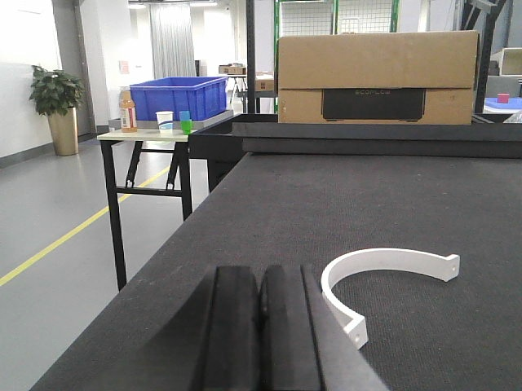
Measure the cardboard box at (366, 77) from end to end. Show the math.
True span ≈ 49.0 cm
Edge pixels: (278, 77), (474, 77)
Span in pixels = 474 − 278 = 196 px
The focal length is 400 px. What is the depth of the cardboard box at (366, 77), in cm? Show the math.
Distance = focal length × true span / span in pixels = 400 × 49.0 / 196 = 100.0 cm
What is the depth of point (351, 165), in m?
0.968
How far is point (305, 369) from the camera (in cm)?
7.1
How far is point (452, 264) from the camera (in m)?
0.448
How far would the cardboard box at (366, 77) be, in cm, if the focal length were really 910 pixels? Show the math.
Distance = focal length × true span / span in pixels = 910 × 49.0 / 196 = 227.5 cm
